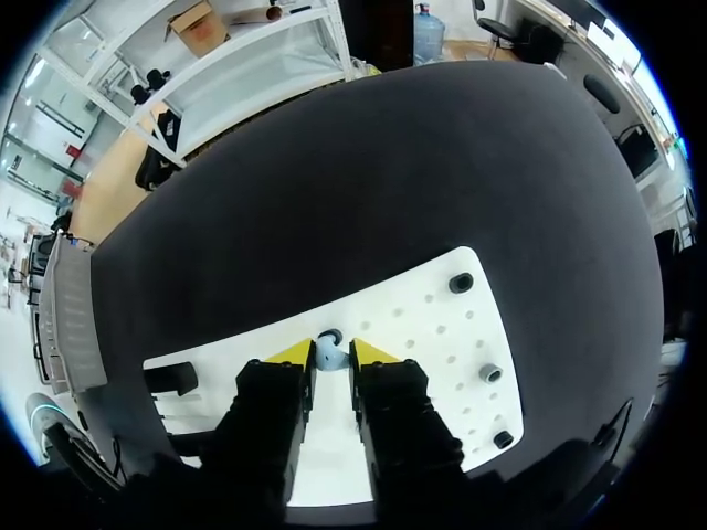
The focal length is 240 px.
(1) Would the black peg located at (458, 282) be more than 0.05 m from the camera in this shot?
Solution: yes
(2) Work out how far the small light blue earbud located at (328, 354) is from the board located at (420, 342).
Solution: 0.059 m
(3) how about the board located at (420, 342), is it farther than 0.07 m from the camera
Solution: yes
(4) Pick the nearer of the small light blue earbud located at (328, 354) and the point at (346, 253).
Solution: the small light blue earbud located at (328, 354)
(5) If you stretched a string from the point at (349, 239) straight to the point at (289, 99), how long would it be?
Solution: 1.394 m
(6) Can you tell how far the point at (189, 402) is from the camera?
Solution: 0.136 m
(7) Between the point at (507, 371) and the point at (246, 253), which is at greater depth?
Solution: the point at (246, 253)
